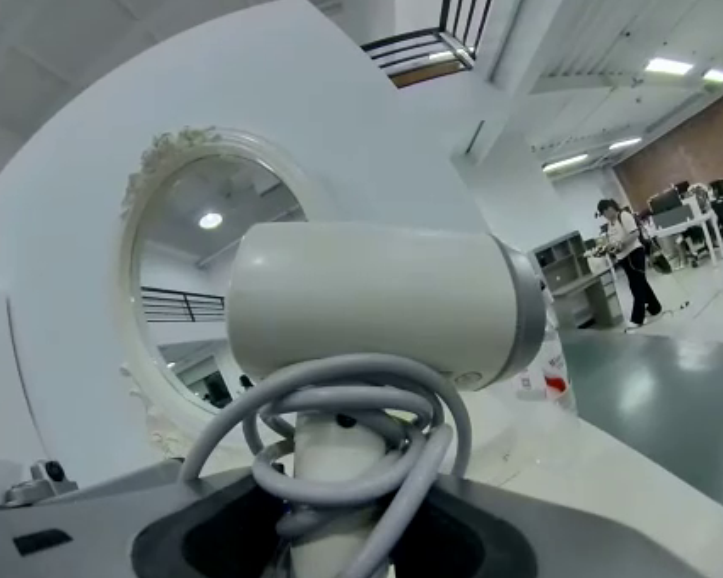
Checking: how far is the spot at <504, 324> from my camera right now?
around 93 millimetres

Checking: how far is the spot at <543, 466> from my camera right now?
around 245 millimetres

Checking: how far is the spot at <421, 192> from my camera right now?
around 448 millimetres

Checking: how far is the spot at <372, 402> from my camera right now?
around 84 millimetres

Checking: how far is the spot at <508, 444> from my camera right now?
around 258 millimetres

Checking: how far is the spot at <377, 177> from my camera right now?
around 448 millimetres

